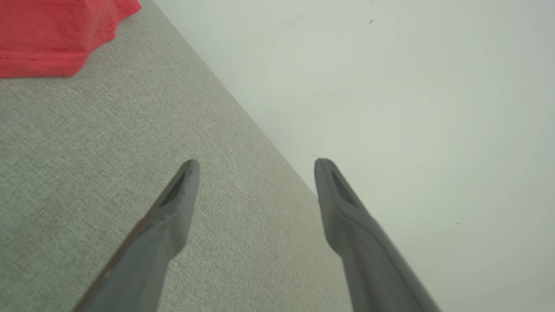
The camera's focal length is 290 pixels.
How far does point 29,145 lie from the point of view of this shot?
15.5 centimeters
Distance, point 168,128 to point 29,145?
11.5 centimeters
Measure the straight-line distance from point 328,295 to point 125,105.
31.6 centimeters
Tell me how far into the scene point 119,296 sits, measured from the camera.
5.6 centimeters
